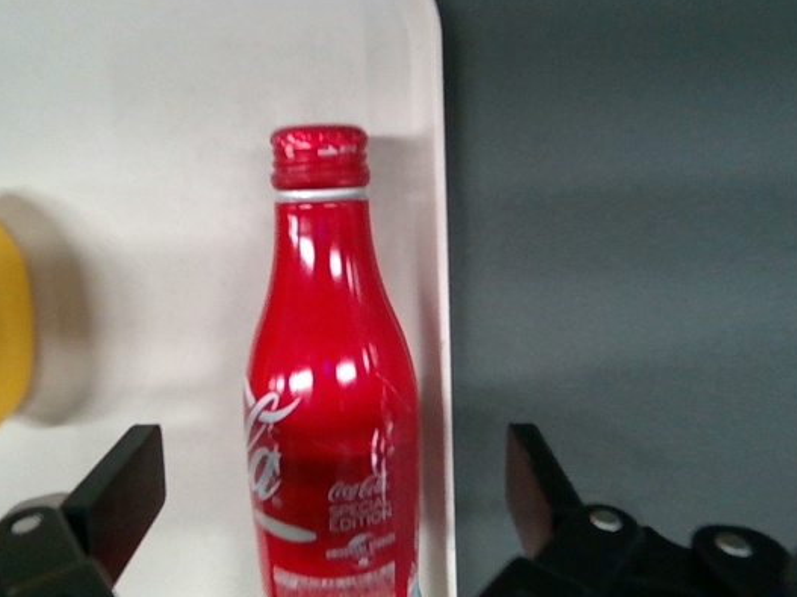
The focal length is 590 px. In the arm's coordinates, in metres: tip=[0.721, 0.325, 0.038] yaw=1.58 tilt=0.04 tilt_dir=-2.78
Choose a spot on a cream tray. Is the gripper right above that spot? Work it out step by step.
Cream tray: pixel (148, 40)
Where the gripper would land: (330, 428)
Offset right in the image ≈ -0.062 m
Offset up in the image ≈ 0.117 m
Image right, in the arm's axes = (cos(yaw), sin(yaw)) = (cos(1.58), sin(1.58)) = (-0.009, 1.000)
Image up, in the arm's axes = (-sin(yaw), cos(yaw)) = (-1.000, -0.009)
Move = offset right × image right + offset up × image up = -0.062 × (-0.009, 1.000) + 0.117 × (-1.000, -0.009) = (-0.116, -0.063) m
Target = tip + move = (0.721, 0.325) + (-0.116, -0.063) = (0.605, 0.262) m
Distance to move = √((-0.116)² + (-0.063)²) = 0.132 m
Lined up (within 0.02 m)? 0.132 ≥ 0.02, so no
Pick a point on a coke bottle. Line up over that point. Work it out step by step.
Coke bottle: pixel (330, 372)
Where the gripper would land: (330, 428)
Offset right in the image ≈ 0.000 m
Offset up in the image ≈ 0.015 m
Image right, in the arm's axes = (cos(yaw), sin(yaw)) = (cos(1.58), sin(1.58)) = (-0.009, 1.000)
Image up, in the arm's axes = (-sin(yaw), cos(yaw)) = (-1.000, -0.009)
Move = offset right × image right + offset up × image up = 0.000 × (-0.009, 1.000) + 0.015 × (-1.000, -0.009) = (-0.015, 0.000) m
Target = tip + move = (0.721, 0.325) + (-0.015, 0.000) = (0.706, 0.325) m
Distance to move = √((-0.015)² + 0.000²) = 0.015 m
Lined up already (within 0.02 m)? 0.015 < 0.02, so yes
